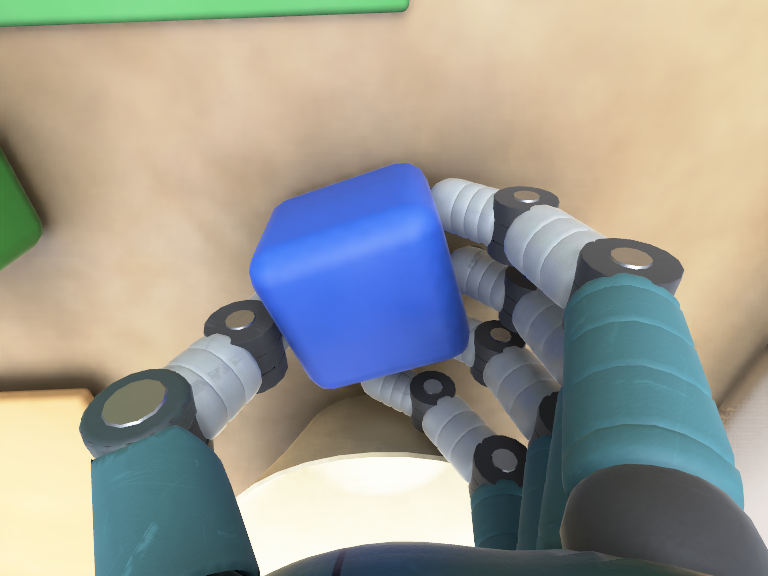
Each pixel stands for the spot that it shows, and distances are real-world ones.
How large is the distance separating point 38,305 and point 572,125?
201 millimetres

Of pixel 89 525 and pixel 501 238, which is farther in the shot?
pixel 89 525

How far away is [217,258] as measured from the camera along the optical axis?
5.87 inches

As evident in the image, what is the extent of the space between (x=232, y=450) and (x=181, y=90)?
0.171 metres

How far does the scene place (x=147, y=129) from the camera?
0.123 m

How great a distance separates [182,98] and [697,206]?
0.170 metres

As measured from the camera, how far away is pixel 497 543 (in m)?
0.102

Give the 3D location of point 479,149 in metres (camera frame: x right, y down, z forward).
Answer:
(0.030, -0.043, 0.130)

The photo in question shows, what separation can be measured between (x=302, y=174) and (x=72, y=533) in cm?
24.1

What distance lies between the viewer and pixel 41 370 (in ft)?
0.583

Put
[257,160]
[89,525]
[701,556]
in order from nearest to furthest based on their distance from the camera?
[701,556]
[257,160]
[89,525]

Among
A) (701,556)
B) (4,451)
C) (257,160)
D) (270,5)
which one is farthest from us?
(4,451)

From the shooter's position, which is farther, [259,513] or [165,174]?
[259,513]

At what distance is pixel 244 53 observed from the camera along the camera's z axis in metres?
0.113

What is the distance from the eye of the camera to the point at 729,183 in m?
0.139

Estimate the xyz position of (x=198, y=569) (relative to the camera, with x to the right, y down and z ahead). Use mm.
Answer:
(-29, 45, 66)

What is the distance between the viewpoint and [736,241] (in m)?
0.151

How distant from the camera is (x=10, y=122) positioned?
121mm

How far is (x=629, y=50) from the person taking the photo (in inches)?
4.54

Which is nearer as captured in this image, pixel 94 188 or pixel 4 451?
pixel 94 188

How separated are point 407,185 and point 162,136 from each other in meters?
0.077

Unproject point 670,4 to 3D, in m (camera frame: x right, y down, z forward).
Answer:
(0.076, -0.075, 0.109)

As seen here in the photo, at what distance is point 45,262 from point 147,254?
3.7cm
